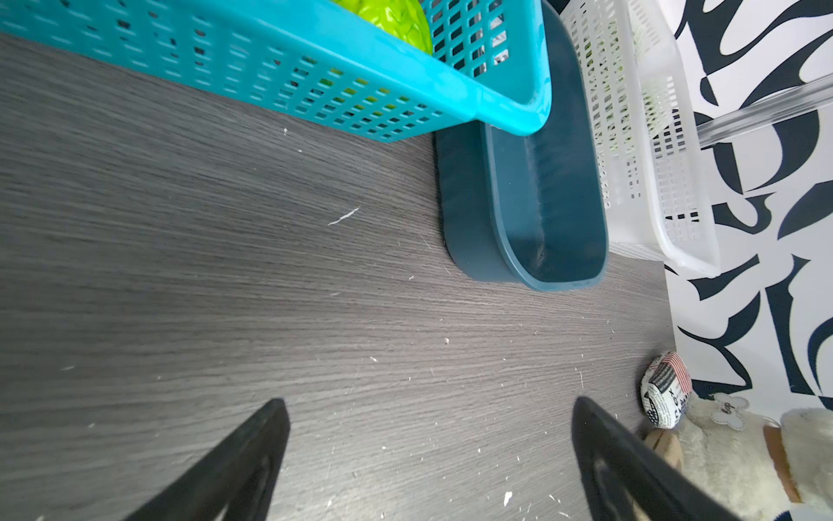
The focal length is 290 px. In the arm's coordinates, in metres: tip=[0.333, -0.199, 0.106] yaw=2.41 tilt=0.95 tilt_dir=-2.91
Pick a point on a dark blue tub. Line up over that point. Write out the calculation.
Dark blue tub: at (525, 229)
Where the gripper would land: (325, 381)
Offset right in the picture ≈ 0.192 m
Offset up in the picture ≈ 0.120 m
Picture right, in the arm's axes = (cos(yaw), sin(yaw)) = (cos(2.41), sin(2.41)) = (-0.744, 0.668)
Picture up, in the arm's axes = (-sin(yaw), cos(yaw)) = (-0.668, -0.744)
Move = offset right × picture right + offset up × picture up = 0.192 × (-0.744, 0.668) + 0.120 × (-0.668, -0.744) = (-0.223, 0.039) m
Target = tip + move = (0.333, -0.199) + (-0.223, 0.039) = (0.110, -0.160) m
Distance to move = √((-0.223)² + 0.039²) = 0.226 m
Lined up to begin with (within 0.02 m)? 0.226 ≥ 0.02, so no
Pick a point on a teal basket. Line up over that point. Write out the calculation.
Teal basket: at (362, 94)
Where the gripper would land: (325, 381)
Offset right in the picture ≈ -0.017 m (as if seen from straight overhead; perspective puts the point's pixel right of the landing spot)
Offset up in the picture ≈ 0.123 m
Picture right, in the arm's axes = (cos(yaw), sin(yaw)) = (cos(2.41), sin(2.41)) = (-0.744, 0.668)
Picture up, in the arm's axes = (-sin(yaw), cos(yaw)) = (-0.668, -0.744)
Move = offset right × picture right + offset up × picture up = -0.017 × (-0.744, 0.668) + 0.123 × (-0.668, -0.744) = (-0.070, -0.103) m
Target = tip + move = (0.333, -0.199) + (-0.070, -0.103) = (0.263, -0.302) m
Distance to move = √((-0.070)² + (-0.103)²) = 0.125 m
Lined up to begin with (within 0.02 m)? 0.125 ≥ 0.02, so no
